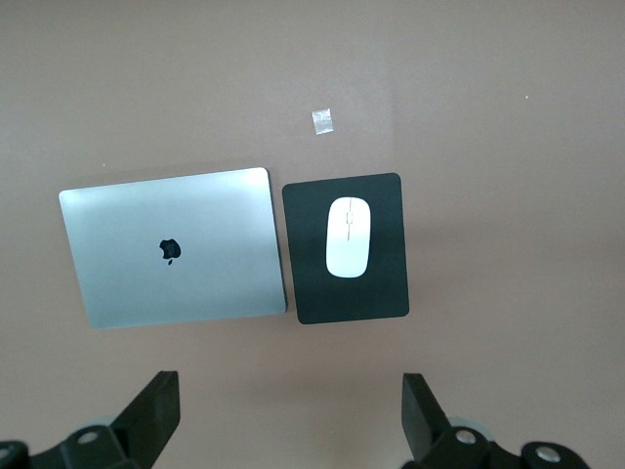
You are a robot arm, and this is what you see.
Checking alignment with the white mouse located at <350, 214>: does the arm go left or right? The white mouse located at <350, 214>? right.
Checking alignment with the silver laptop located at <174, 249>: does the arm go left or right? The silver laptop located at <174, 249>? left.
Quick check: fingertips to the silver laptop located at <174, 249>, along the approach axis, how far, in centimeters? 38.4 cm more.
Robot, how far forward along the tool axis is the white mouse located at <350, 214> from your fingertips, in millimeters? 363 mm forward.
